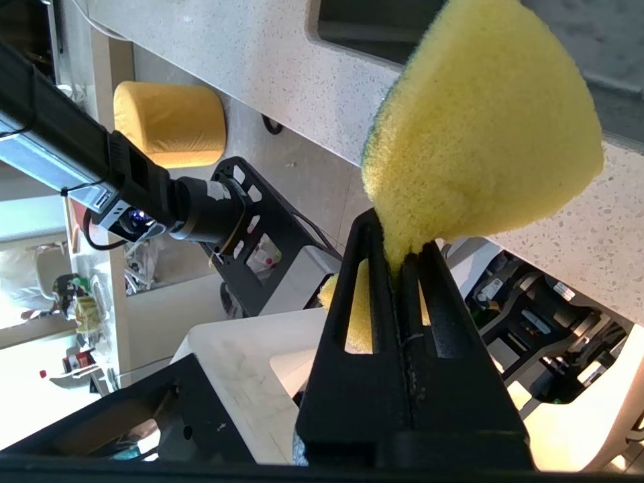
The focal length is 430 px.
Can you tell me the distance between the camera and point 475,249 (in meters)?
1.046

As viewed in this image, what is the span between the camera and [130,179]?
0.480 meters

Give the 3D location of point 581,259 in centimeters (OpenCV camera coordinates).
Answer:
(17.5, 1.2, 28.0)

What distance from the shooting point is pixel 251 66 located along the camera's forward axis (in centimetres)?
54.2

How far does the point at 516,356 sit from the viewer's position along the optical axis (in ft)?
3.050

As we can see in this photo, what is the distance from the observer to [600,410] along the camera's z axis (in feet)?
2.855

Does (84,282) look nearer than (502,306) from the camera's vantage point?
No

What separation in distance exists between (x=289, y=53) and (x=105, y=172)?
0.232 m

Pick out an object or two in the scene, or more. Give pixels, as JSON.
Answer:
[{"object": "sponge", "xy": [481, 128]}]

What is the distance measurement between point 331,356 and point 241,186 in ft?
1.880

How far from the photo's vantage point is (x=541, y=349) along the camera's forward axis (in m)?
0.913

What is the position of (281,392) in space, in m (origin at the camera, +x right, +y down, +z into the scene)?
(-0.028, 0.105, 0.303)

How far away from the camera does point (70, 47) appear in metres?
1.190

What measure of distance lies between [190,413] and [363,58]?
326 mm

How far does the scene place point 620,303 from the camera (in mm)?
266

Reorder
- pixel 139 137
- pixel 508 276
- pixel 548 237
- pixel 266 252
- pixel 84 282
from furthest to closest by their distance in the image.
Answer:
1. pixel 139 137
2. pixel 84 282
3. pixel 508 276
4. pixel 266 252
5. pixel 548 237

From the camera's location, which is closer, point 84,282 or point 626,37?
point 626,37

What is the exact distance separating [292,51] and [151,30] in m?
0.414
